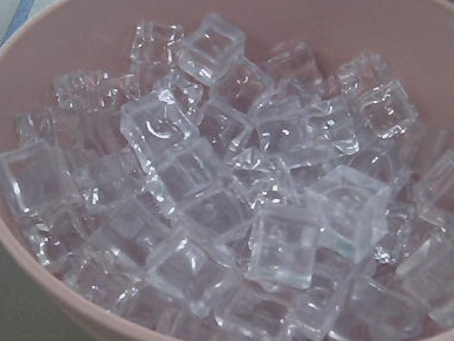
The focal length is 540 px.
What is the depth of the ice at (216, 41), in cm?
25.4
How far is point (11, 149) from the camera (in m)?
0.20
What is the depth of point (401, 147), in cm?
22.7
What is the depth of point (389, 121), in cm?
23.2
